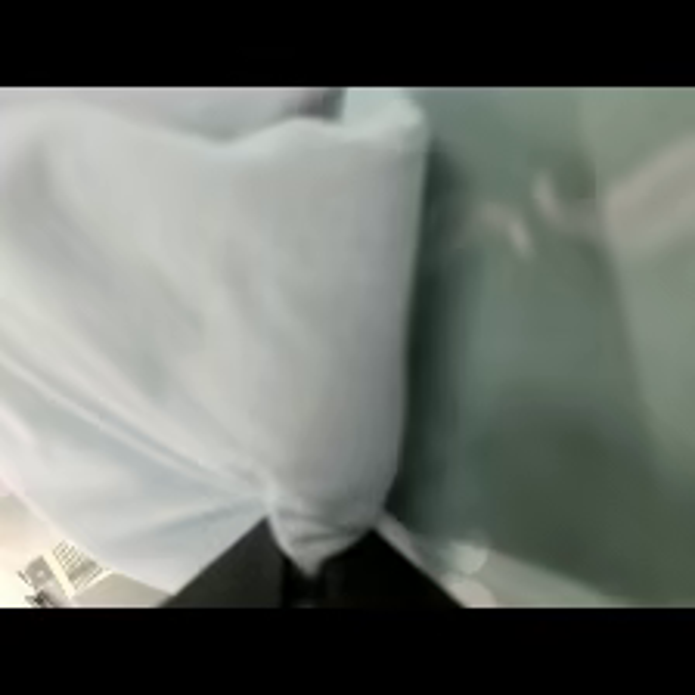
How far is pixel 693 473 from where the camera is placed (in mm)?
104
